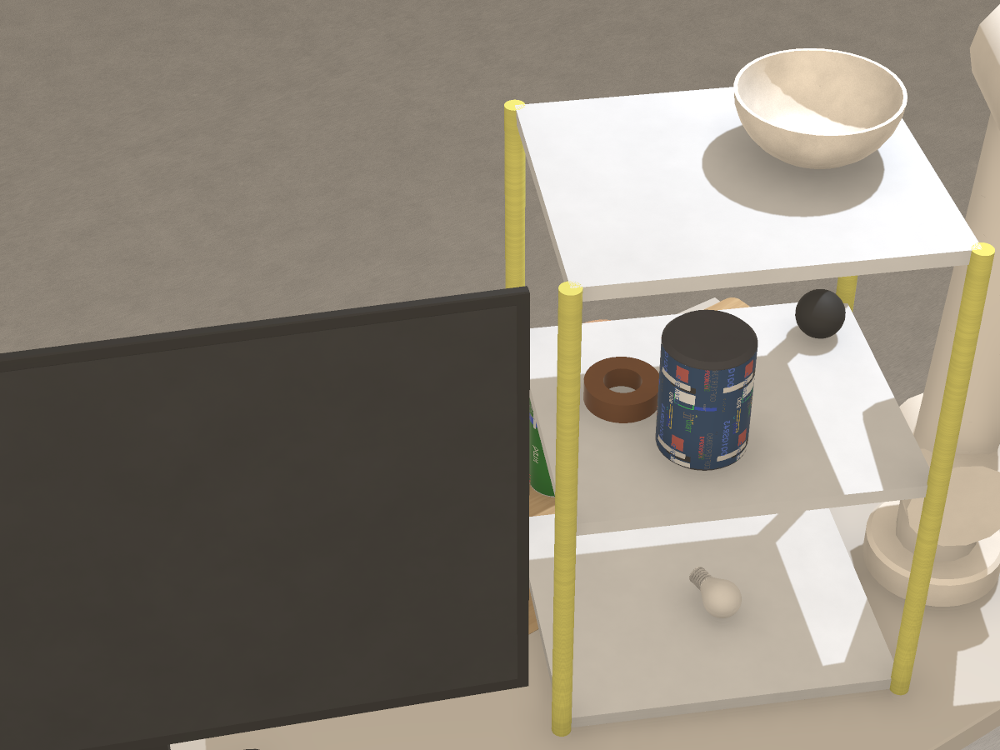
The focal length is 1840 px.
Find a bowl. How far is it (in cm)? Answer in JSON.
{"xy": [818, 106], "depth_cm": 143.6}
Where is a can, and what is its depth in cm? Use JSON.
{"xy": [705, 389], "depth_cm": 140.4}
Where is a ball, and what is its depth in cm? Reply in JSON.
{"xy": [820, 313], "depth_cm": 156.4}
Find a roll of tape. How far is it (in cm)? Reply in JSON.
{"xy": [621, 402], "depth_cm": 149.8}
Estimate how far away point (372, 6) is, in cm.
394.2
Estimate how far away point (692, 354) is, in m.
1.399
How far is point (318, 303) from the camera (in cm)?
311.4
